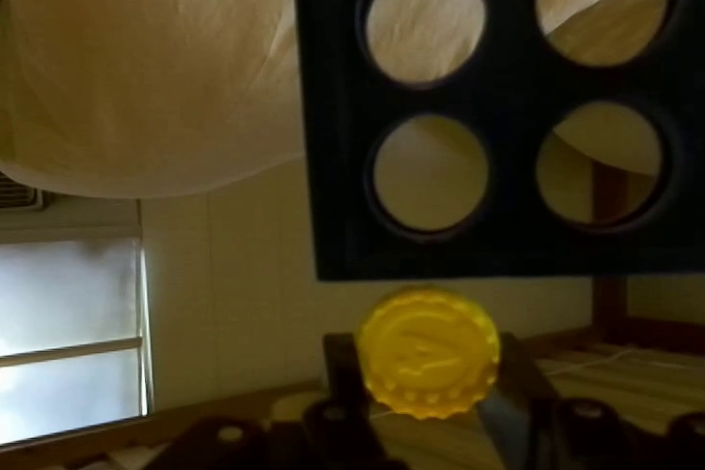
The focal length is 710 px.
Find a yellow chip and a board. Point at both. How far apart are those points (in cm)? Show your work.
Yellow chip: at (426, 352), depth ≈ 15.7 cm
Board: at (514, 109), depth ≈ 14.0 cm
Difference across the image ≈ 5.2 cm
Depth difference = 15.7 − 14.0 = 1.7 cm
Distance = √(difference across the image² + depth difference²) = √(5.2² + 1.7²) = 5.5 cm
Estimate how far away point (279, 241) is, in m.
1.404
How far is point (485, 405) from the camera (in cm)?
16.0
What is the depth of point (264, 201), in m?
1.377
